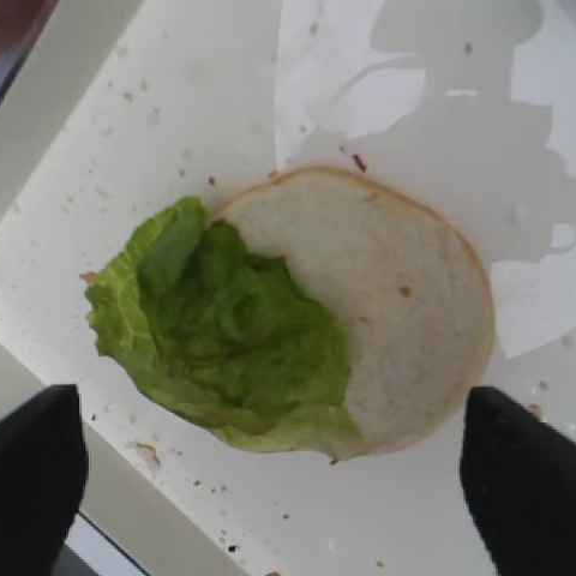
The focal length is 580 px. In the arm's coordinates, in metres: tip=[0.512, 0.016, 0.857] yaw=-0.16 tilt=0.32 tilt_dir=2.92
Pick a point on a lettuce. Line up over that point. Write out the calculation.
Lettuce: at (216, 335)
Spot straight below the gripper: (333, 319)
Gap right in the picture ≈ -0.028 m
Gap up in the picture ≈ -0.001 m
Picture right, in the arm's axes = (cos(yaw), sin(yaw)) = (cos(-0.16), sin(-0.16)) = (0.987, -0.159)
Picture up, in the arm's axes = (-sin(yaw), cos(yaw)) = (0.159, 0.987)
Move = gap right * picture right + gap up * picture up = -0.028 * (0.987, -0.159) + (-0.001) * (0.159, 0.987) = (-0.028, 0.003) m
Goal = tip + move = (0.512, 0.016) + (-0.028, 0.003) = (0.484, 0.019) m
Distance to move = sqrt((-0.028)^2 + 0.003^2) = 0.028 m
Lined up before moving (within 0.02 m)? 0.028 >= 0.02, so no
